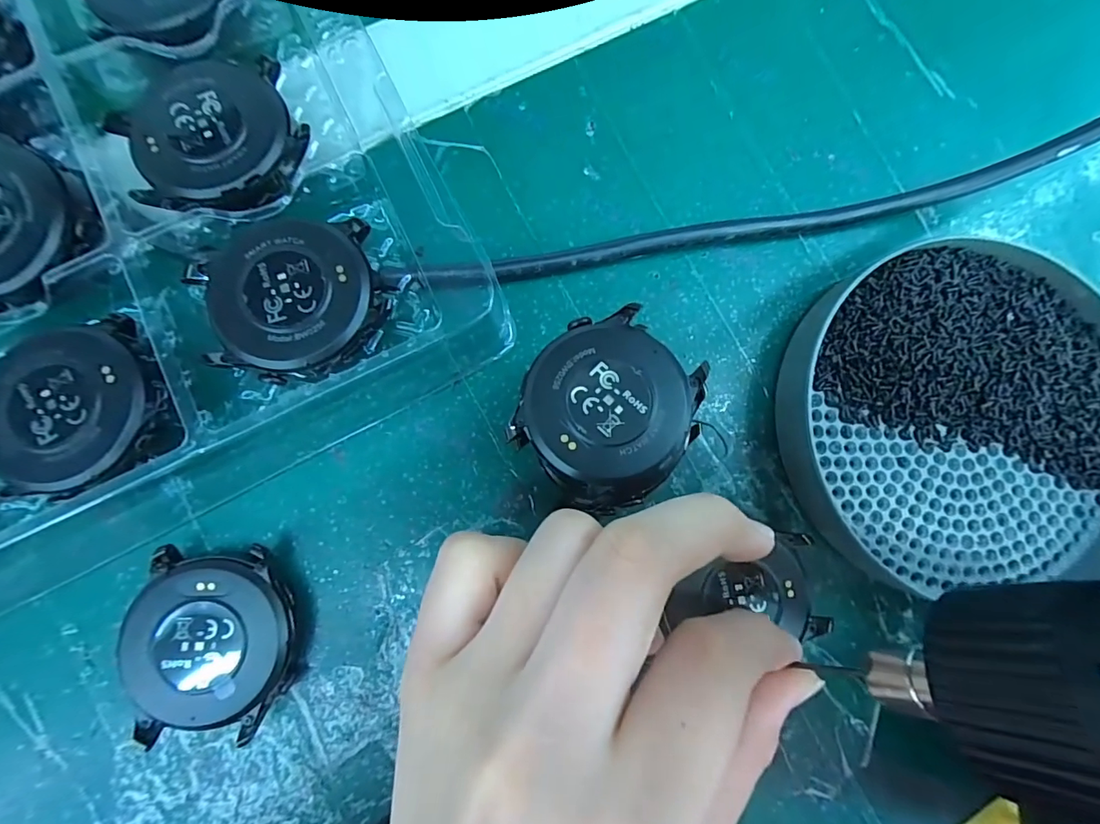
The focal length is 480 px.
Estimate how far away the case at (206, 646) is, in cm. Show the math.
Endpoints: (238, 551), (238, 747)
True span ≈ 5.5 cm
Span in the image = 747 − 551 = 196 px
Depth = focal length × true span / span in the image = 480 × 5.5 / 196 = 13.5 cm
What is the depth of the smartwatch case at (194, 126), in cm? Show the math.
Endpoints: (103, 129), (310, 129)
True span ≈ 6.1 cm
Span in the image = 310 − 103 = 207 px
Depth = focal length × true span / span in the image = 480 × 6.1 / 207 = 14.1 cm
